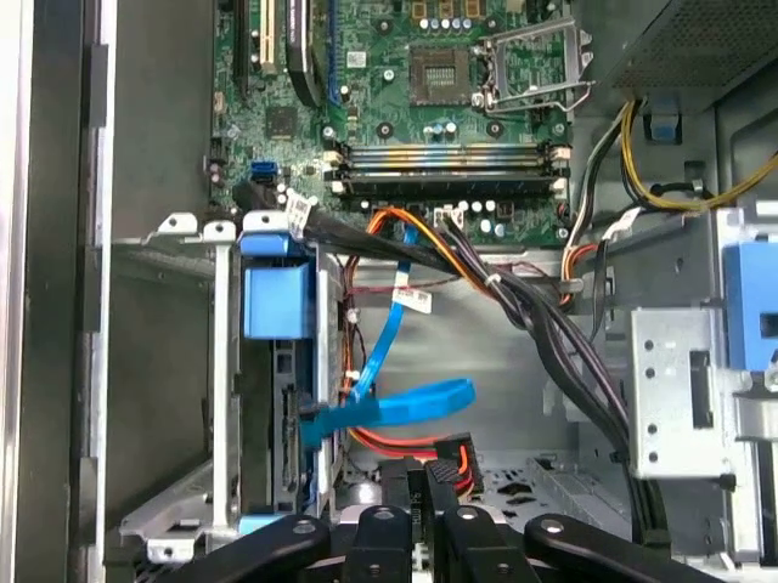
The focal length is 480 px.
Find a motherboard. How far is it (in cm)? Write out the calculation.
Location: (353, 102)
Opposite edges: (214, 116), (568, 124)
Apparent size = sqrt((568 - 214)**2 + (124 - 116)**2) = 354 px
Actual size ~ 24.2 cm
Depth = focal length * actual size / apparent size = 480 * 24.2 / 354 = 32.8 cm
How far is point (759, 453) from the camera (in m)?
0.173
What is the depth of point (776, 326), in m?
0.167
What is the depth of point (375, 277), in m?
0.338
